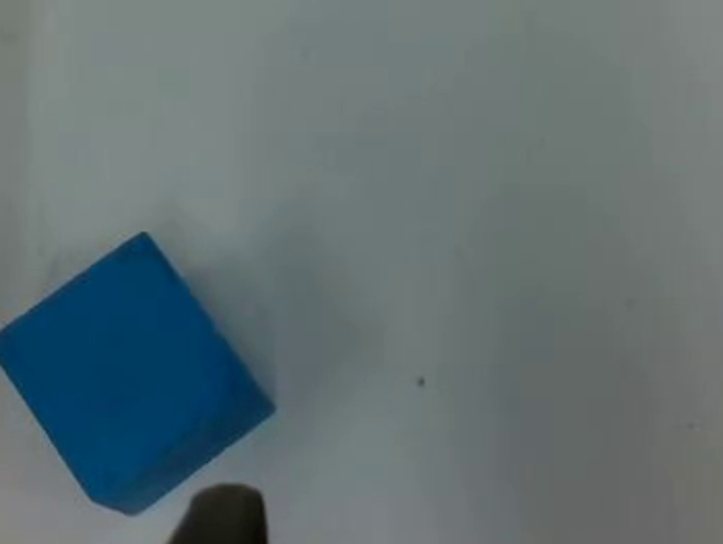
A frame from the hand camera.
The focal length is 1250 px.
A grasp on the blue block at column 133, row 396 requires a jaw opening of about 5 cm.
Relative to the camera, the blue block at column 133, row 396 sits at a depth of 31 cm.
